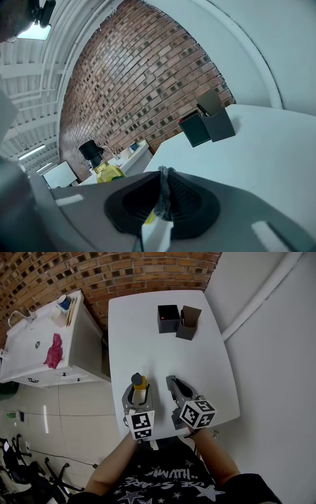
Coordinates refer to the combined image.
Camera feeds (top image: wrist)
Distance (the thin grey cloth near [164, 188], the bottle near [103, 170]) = 11 cm
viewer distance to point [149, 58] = 63 cm
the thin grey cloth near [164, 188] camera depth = 10 cm
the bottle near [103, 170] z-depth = 14 cm
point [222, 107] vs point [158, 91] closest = point [222, 107]
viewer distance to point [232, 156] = 16 cm
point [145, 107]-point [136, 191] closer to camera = point [136, 191]
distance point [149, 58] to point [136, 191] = 83 cm
